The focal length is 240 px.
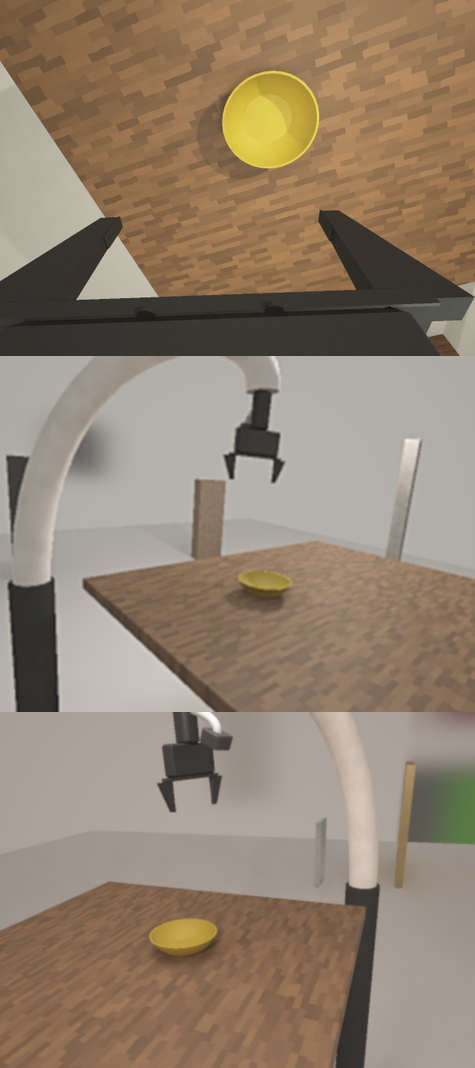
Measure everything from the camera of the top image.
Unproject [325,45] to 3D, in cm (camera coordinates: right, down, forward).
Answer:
(12.1, -18.2, 33.4)

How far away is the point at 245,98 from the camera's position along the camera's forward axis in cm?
35.1

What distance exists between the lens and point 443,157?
1.317 ft

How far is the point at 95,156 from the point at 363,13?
17.32 inches

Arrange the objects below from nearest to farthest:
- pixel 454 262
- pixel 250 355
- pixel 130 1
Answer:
pixel 250 355 → pixel 130 1 → pixel 454 262

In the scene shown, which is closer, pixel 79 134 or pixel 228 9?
pixel 228 9

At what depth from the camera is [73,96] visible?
1.179 ft

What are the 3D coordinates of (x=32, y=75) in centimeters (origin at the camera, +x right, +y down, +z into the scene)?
(-29.1, -14.6, 34.7)

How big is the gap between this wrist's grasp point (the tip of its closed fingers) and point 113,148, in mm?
337

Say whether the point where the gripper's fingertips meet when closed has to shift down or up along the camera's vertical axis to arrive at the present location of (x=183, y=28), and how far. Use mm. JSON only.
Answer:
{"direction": "up", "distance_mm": 219}

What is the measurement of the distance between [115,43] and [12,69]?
15.4 cm

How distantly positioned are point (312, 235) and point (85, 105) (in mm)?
439

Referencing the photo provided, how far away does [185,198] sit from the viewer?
1.411ft

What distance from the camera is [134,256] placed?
481mm

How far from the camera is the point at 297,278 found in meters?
0.508

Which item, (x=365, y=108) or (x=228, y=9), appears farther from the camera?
(x=365, y=108)

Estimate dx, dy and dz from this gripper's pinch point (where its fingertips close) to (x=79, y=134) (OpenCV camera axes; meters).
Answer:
(-0.237, -0.089, 0.259)

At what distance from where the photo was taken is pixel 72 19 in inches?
12.61

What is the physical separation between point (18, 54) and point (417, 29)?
54.4 cm

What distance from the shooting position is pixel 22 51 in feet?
1.099

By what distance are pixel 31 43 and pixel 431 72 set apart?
21.85 inches

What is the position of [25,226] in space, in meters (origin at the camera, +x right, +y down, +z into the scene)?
(-1.142, 0.262, 1.320)

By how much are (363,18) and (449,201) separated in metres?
0.348

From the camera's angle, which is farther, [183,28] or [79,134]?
[79,134]

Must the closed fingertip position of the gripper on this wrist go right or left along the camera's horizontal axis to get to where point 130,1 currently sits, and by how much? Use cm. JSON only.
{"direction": "left", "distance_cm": 12.8}

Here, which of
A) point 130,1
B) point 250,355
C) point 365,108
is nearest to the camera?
point 250,355

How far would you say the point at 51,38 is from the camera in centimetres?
32.9
